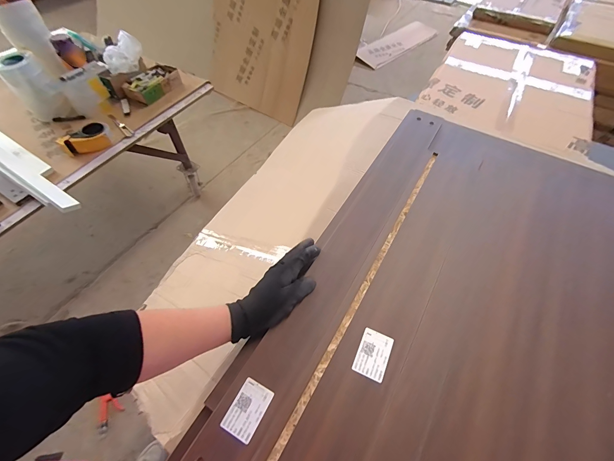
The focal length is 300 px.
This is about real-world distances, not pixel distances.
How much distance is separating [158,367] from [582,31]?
2.385 metres

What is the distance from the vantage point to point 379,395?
0.372 meters

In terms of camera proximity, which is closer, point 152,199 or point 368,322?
point 368,322

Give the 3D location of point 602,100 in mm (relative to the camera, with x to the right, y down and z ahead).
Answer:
(1640, -722, 1672)

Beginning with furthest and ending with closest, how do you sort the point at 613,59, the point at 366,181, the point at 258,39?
the point at 258,39
the point at 613,59
the point at 366,181

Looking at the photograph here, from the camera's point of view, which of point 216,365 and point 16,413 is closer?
point 16,413

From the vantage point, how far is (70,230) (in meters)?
1.482

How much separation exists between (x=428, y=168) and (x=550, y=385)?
0.393 metres

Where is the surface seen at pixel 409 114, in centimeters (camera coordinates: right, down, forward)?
(24.0, -27.1, 70.4)

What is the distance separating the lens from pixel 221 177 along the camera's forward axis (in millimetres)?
1907

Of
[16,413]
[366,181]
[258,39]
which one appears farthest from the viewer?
[258,39]

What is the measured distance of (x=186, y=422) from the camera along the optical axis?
404 millimetres

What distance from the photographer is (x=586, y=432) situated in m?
0.358

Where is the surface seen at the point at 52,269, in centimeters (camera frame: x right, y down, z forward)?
(-120.5, 18.5, 142.4)

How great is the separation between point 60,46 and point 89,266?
962 mm

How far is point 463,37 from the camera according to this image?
1.011 meters

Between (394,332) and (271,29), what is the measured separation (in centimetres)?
223.1

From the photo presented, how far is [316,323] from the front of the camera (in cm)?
41.9

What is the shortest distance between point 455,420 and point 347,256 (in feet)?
0.816

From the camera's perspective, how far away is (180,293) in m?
0.639

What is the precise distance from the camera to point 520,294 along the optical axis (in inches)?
17.75

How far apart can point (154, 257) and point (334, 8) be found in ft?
5.833

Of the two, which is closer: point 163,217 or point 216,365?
point 216,365
